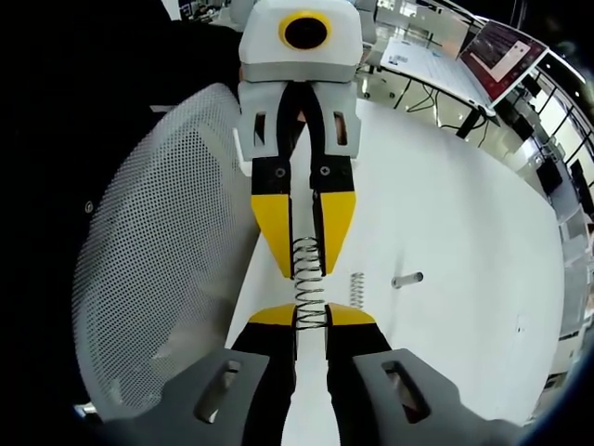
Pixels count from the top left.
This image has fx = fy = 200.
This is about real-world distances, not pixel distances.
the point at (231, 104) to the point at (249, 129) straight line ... 13.4cm
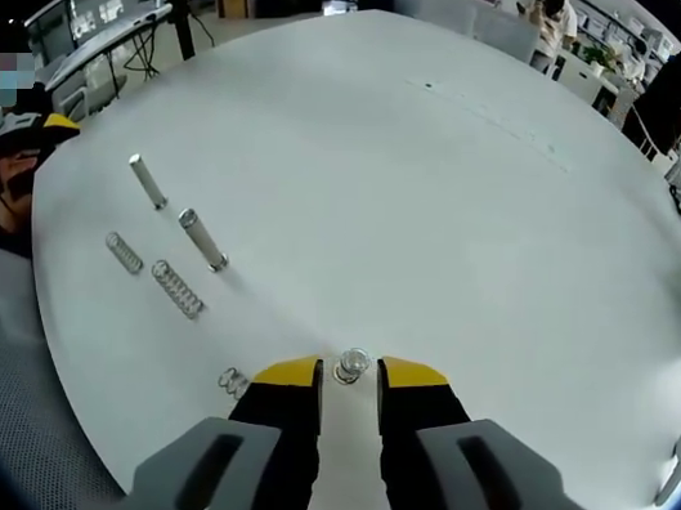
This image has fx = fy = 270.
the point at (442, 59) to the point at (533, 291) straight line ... 52.0cm
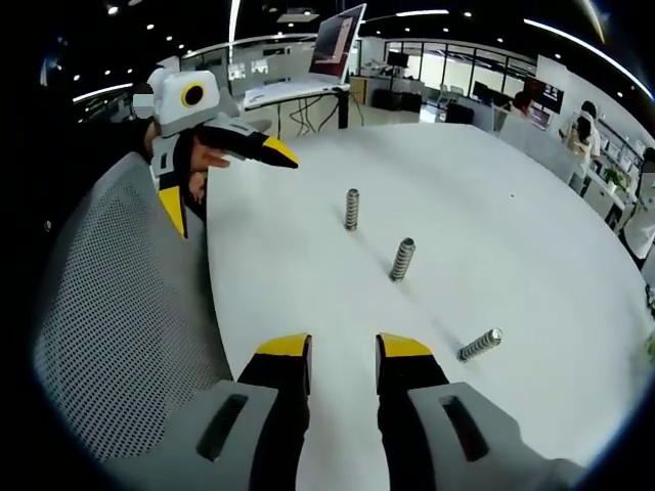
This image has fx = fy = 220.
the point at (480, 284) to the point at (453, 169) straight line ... 33.6cm
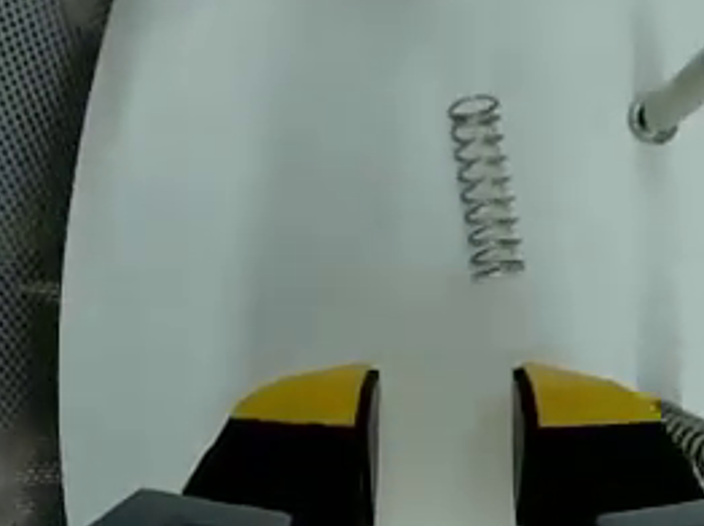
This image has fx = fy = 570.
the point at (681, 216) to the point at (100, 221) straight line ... 18.9cm
